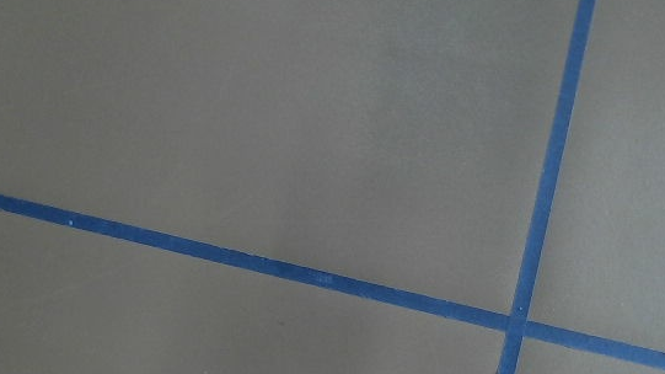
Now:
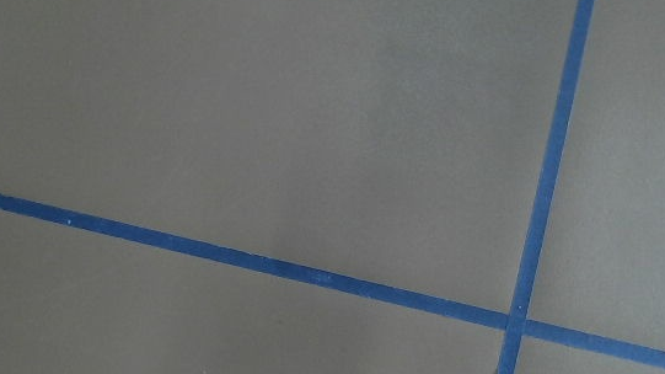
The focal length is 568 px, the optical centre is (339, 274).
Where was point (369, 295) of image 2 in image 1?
[370, 297]
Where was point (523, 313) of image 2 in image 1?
[523, 314]
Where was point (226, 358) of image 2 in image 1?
[227, 359]
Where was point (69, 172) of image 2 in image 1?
[70, 173]
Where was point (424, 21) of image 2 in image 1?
[425, 23]
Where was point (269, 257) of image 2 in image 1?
[270, 258]
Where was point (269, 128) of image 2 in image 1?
[271, 129]
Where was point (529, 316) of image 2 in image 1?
[529, 318]
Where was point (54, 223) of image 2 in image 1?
[56, 224]
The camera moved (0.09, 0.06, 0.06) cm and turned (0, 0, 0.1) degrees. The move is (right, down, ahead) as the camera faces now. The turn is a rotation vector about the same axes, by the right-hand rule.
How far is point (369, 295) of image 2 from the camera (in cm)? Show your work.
Same point in image 1: (370, 297)
Lens distortion: small
With the camera's turn undone = (370, 297) rotated by (0, 0, -0.1) degrees = (370, 297)
Shift in y = 297 − 295 = 2 px, too small to triangulate
Depth ≈ 35.2 cm
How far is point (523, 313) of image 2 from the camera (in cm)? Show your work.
Same point in image 1: (523, 314)
Lens distortion: small
With the camera's turn undone = (523, 314) rotated by (0, 0, -0.1) degrees = (523, 314)
Shift in y = 314 − 313 = 1 px, too small to triangulate
Depth ≈ 34.7 cm
